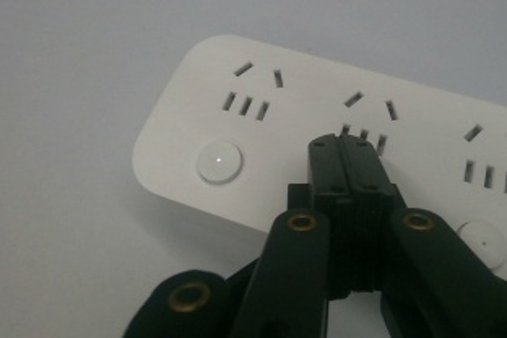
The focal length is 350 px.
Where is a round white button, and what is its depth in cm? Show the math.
Pixel: (221, 163)
Edges: (197, 163), (241, 163)
Span in the image = 241 - 197 = 44 px
Physical span ≈ 1.4 cm
Depth = focal length * physical span / span in the image = 350 * 1.4 / 44 = 11.1 cm
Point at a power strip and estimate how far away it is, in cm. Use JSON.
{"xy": [296, 111], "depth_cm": 12.3}
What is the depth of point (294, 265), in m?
0.059
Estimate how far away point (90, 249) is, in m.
0.133
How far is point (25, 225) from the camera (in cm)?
13.7
